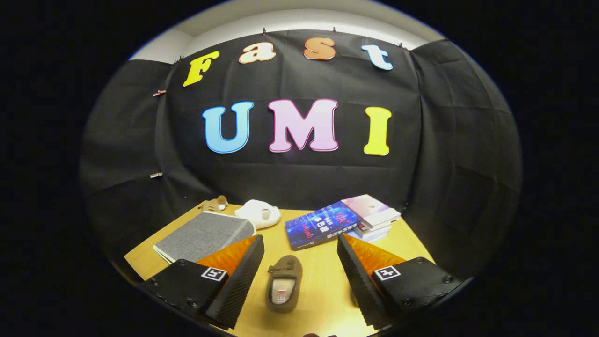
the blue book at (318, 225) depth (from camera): 54 cm
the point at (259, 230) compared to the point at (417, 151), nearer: the point at (259, 230)
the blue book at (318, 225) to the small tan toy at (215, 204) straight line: 61 cm
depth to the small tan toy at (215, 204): 78 cm
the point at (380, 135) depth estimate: 79 cm
